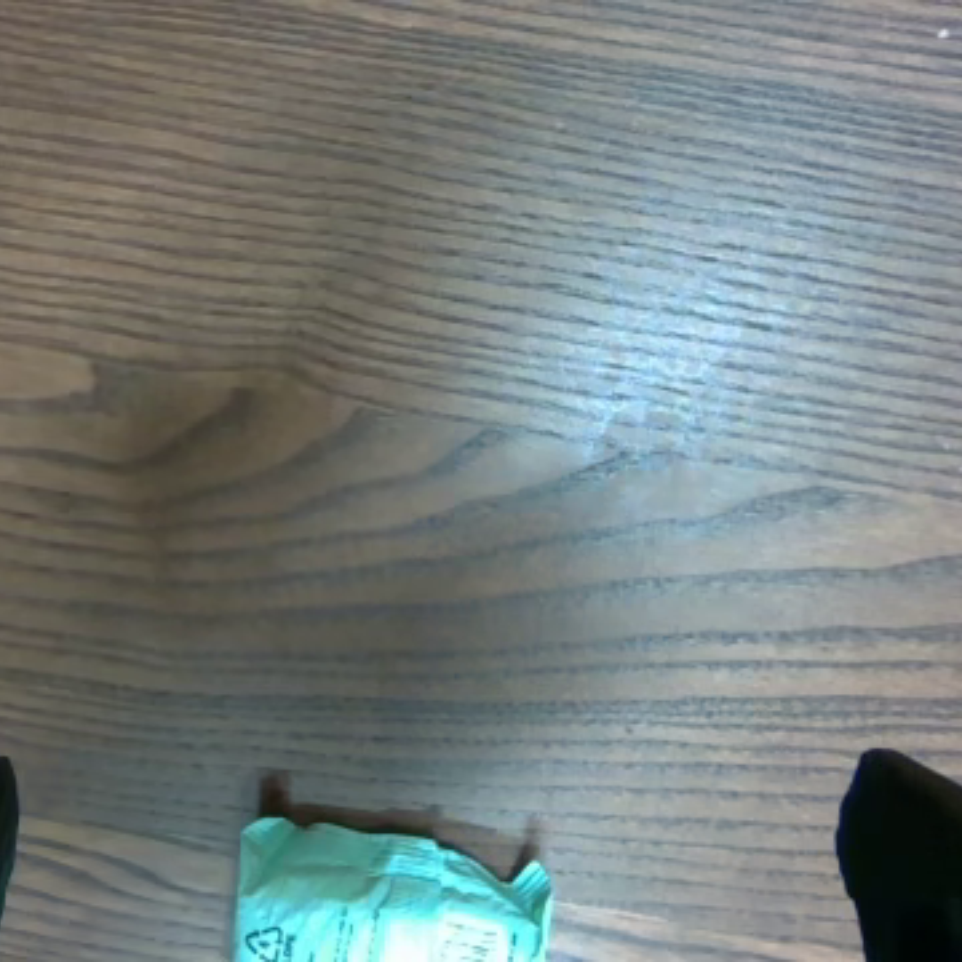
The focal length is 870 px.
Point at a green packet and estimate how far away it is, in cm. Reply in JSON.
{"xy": [354, 896], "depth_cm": 20.9}
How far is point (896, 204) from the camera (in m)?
0.204
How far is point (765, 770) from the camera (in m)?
0.221
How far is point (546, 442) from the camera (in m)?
0.213
